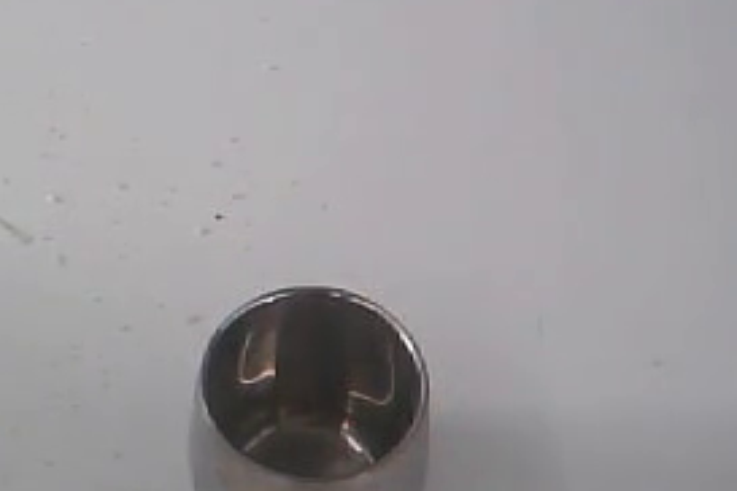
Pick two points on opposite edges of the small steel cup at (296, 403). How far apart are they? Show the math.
Actual size ≈ 7.2 cm
Edges: (203, 362), (425, 461)
Apparent size = √((425 − 203)² + (461 − 362)²) = 243 px
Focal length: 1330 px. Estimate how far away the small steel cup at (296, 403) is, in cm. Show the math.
Distance from the camera = focal length × actual size ÷ apparent size = 1330 × 7.2 ÷ 243 = 39.4 cm
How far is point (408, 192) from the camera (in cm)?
52.8
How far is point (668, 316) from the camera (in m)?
0.489
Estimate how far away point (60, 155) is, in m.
0.543
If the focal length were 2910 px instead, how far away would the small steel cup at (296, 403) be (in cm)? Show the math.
Distance from the camera = focal length × actual size ÷ apparent size = 2910 × 7.2 ÷ 243 = 86.2 cm
